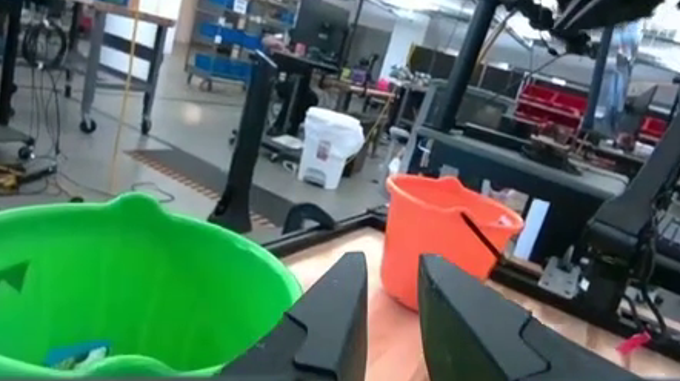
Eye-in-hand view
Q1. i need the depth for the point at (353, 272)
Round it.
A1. 0.09m

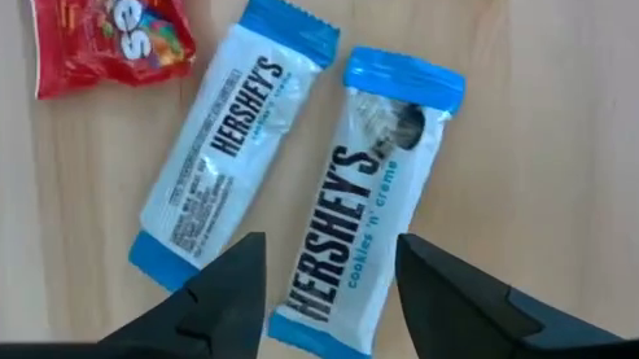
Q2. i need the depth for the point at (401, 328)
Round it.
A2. 0.13m

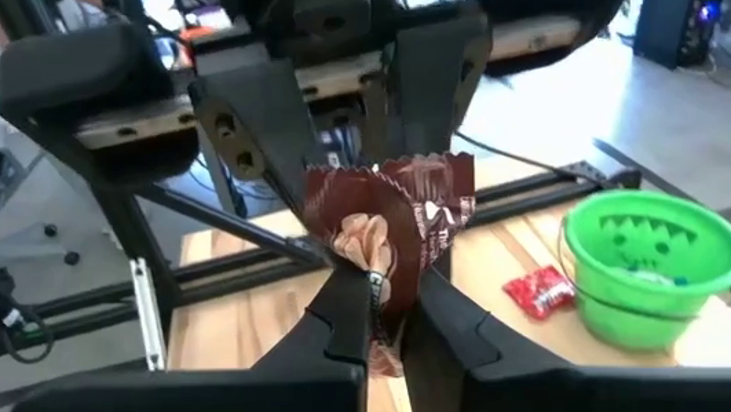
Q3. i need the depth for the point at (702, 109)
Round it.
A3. 2.65m

